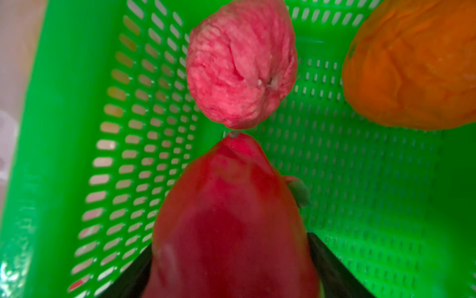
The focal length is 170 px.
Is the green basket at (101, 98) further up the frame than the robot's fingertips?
Yes.
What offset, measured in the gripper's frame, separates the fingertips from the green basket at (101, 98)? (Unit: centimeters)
6.4 centimetres left / 7.2 centimetres up / 1.6 centimetres forward.
